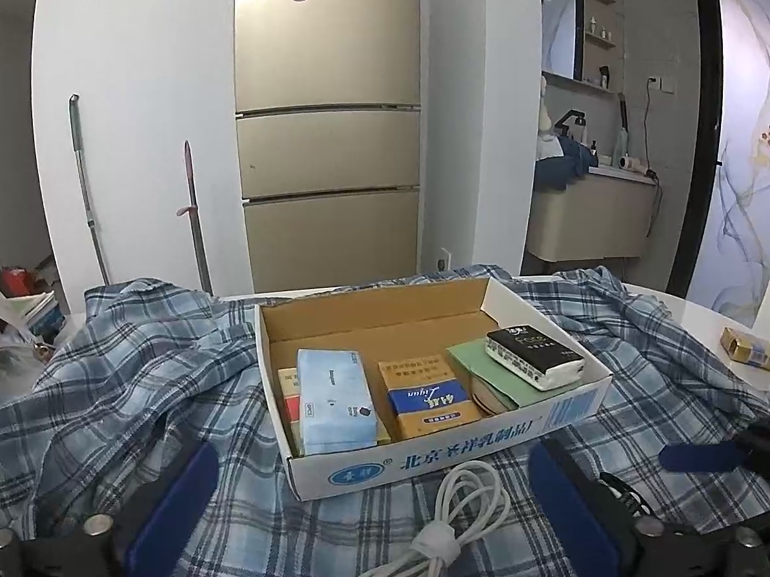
As far as I can tell, the cardboard box seen at x=414, y=320 is 39.5 centimeters from the camera.
The breadth of the blue tissue pack seen at x=335, y=407 is about 4.0 centimeters.
Along the camera's viewing axis, the blue tissue pack seen at x=335, y=407 is 21.3 centimeters out.
The segment joining the blue tissue pack seen at x=335, y=407 and the cardboard box seen at x=414, y=320 has a length of 19.9 centimeters.
